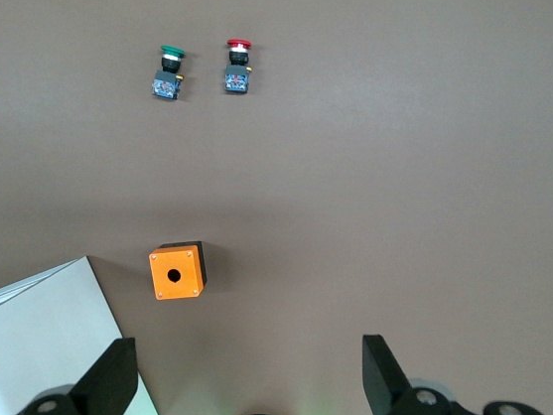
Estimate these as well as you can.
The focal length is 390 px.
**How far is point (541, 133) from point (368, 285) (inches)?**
around 14.7 inches

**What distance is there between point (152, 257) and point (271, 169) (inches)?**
around 9.5 inches

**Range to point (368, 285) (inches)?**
around 26.6 inches

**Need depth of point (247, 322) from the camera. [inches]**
around 27.5 inches

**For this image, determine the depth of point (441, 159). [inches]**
around 24.8 inches

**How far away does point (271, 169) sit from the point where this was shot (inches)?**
around 25.5 inches

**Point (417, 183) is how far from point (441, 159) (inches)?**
around 2.1 inches

